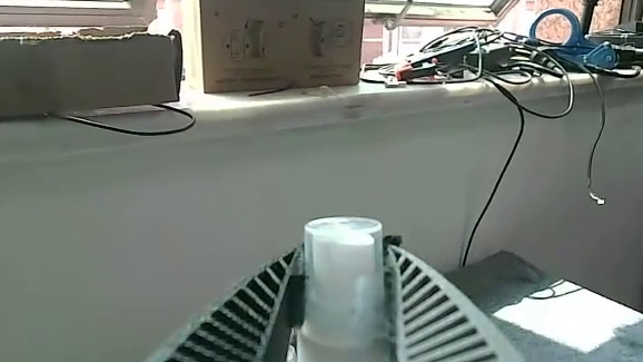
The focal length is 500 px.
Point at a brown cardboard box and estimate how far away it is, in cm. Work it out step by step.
Location: (274, 8)
Endpoints: (185, 5), (363, 5)
Size in the image = 363 − 185 = 178 px
Physical size ≈ 18.4 cm
Depth = focal length × physical size / size in the image = 500 × 18.4 / 178 = 51.7 cm
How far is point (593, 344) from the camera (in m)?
0.536
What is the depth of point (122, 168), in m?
0.417
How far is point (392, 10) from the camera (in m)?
1.119
